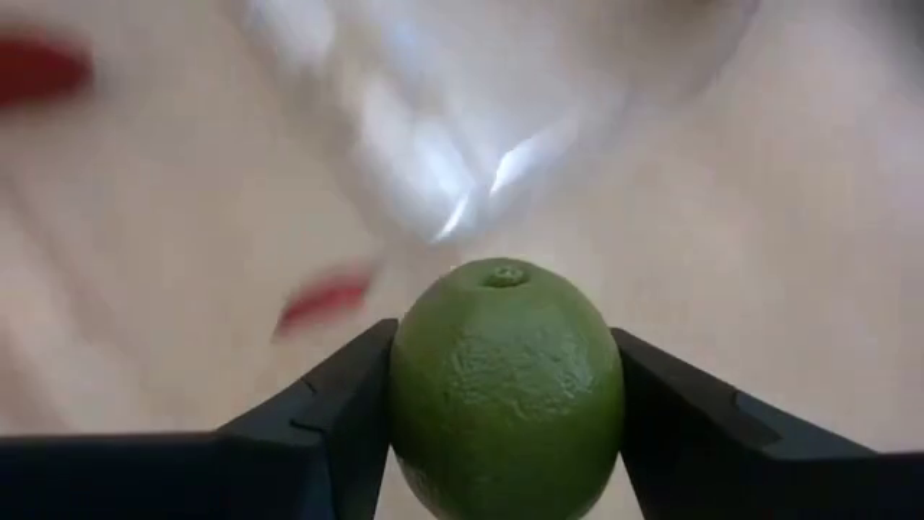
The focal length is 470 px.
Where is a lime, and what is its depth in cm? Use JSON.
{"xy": [506, 384], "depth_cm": 7.6}
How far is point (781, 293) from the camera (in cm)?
27.5
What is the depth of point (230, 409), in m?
0.25
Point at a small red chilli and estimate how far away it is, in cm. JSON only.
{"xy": [46, 65], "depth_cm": 24.6}
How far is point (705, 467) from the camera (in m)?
0.07
